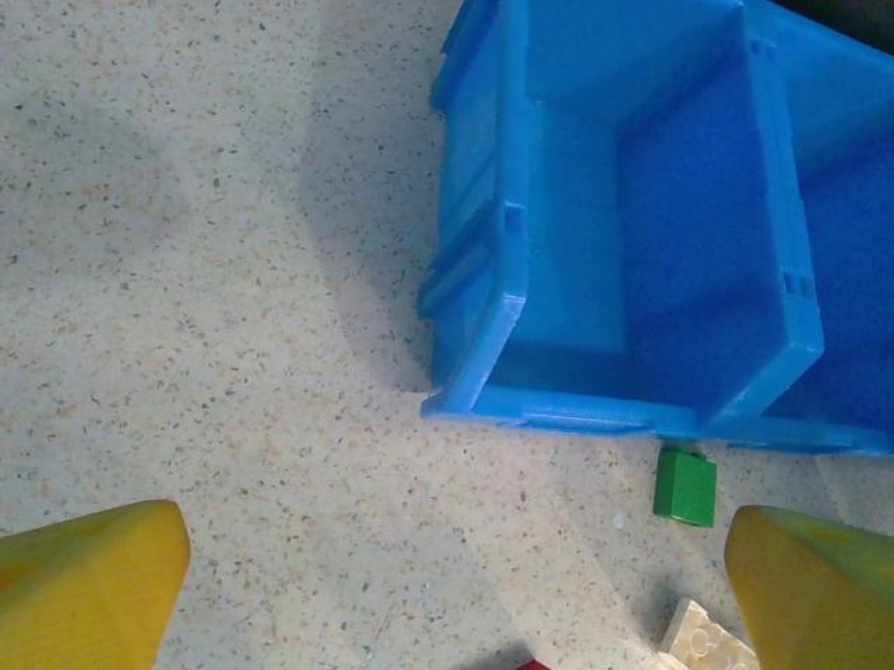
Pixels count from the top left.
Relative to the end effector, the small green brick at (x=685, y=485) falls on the right.
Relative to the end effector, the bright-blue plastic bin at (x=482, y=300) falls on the right.
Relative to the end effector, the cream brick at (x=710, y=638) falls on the right.
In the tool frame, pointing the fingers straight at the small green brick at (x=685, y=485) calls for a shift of 13.6 centimetres right and 15.1 centimetres down.
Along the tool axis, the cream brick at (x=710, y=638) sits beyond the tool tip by 12.6 centimetres.
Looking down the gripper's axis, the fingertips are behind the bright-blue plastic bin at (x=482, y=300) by 13.7 centimetres.
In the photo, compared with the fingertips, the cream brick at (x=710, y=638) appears lower.
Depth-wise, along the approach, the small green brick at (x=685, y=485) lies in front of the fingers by 17.9 centimetres.
